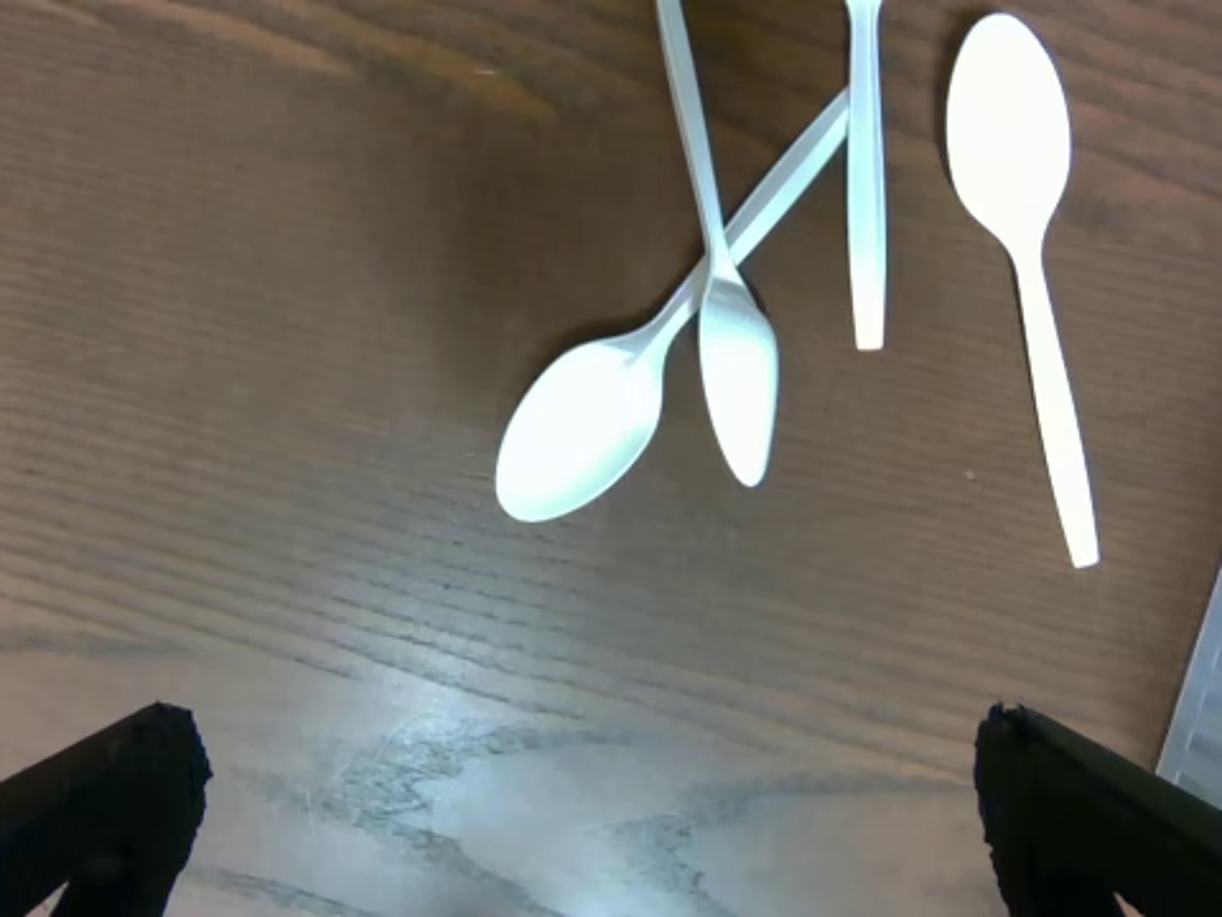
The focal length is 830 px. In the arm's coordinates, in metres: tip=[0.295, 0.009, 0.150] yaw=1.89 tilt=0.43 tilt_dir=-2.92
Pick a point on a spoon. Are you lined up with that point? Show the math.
Spoon: pixel (1009, 103)
Where the gripper would land: (553, 553)
Gap right in the picture ≈ 0.132 m
Gap up in the picture ≈ 0.136 m
Picture right, in the arm's axes = (cos(yaw), sin(yaw)) = (cos(1.89), sin(1.89)) = (-0.314, 0.949)
Picture up, in the arm's axes = (-sin(yaw), cos(yaw)) = (-0.949, -0.314)
Move = gap right · picture right + gap up · picture up = 0.132 · (-0.314, 0.949) + 0.136 · (-0.949, -0.314) = (-0.171, 0.083) m
Target = tip + move = (0.295, 0.009) + (-0.171, 0.083) = (0.124, 0.092) m
Distance to move = √((-0.171)² + 0.083²) = 0.190 m
Lined up (within 0.02 m)? 0.190 ≥ 0.02, so no
